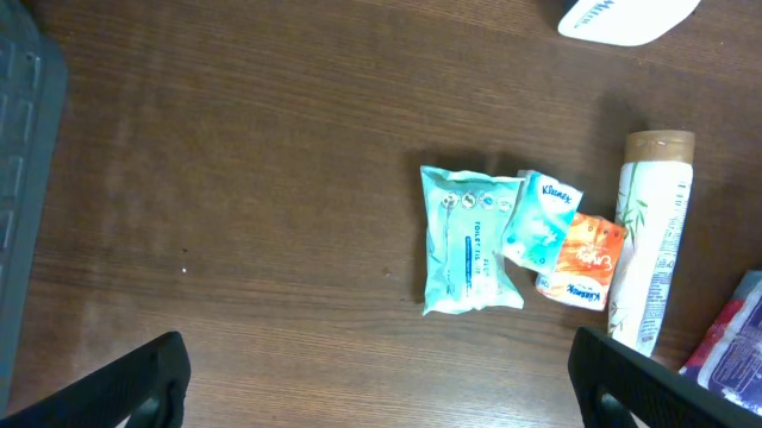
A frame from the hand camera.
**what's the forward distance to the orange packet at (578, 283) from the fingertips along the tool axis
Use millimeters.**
Around 196mm to go.

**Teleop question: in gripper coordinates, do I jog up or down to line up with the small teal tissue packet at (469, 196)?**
Move the gripper down.

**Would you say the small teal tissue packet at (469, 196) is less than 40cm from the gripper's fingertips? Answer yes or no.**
yes

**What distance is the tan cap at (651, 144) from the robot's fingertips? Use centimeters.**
Roughly 32.2cm.

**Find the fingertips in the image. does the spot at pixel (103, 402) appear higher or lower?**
The spot at pixel (103, 402) is lower in the image.

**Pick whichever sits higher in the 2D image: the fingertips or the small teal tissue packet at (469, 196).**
The small teal tissue packet at (469, 196) is higher in the 2D image.

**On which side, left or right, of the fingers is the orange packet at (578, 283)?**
Right, that's it.

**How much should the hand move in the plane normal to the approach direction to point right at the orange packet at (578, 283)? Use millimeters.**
Move 166mm right and 123mm down.

